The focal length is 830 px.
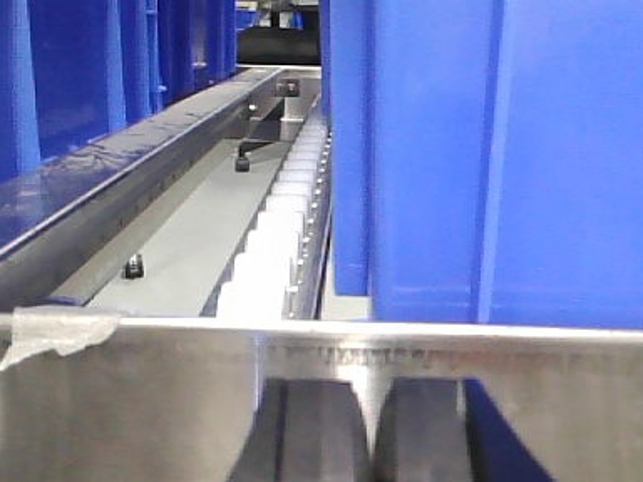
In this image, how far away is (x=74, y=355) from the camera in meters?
0.20

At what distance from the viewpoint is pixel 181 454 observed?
208 mm

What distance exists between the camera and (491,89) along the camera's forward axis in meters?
0.19

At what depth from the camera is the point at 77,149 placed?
1.371 ft

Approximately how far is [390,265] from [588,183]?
5.2 centimetres

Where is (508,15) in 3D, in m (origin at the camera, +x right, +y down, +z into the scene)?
(0.042, -0.051, 0.182)

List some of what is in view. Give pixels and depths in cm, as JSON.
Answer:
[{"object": "bins", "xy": [426, 174], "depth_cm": 20.0}, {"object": "steel rail", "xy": [87, 425], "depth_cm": 20.2}, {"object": "blue bin", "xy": [591, 91], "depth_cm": 19.0}]

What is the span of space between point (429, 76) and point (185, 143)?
31.1 cm

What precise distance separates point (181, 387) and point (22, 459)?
42 mm

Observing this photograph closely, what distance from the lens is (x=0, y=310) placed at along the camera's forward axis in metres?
0.24

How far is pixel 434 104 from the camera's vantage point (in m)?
0.20

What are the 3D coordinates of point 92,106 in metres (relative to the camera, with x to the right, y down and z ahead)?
(-0.129, -0.076, 0.477)

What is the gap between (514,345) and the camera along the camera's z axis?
209 millimetres

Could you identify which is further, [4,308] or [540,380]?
[4,308]

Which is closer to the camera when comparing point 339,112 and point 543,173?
point 543,173

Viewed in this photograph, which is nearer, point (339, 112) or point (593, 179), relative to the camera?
point (593, 179)

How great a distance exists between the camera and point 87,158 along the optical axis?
399 mm

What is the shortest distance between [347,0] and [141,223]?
0.750ft
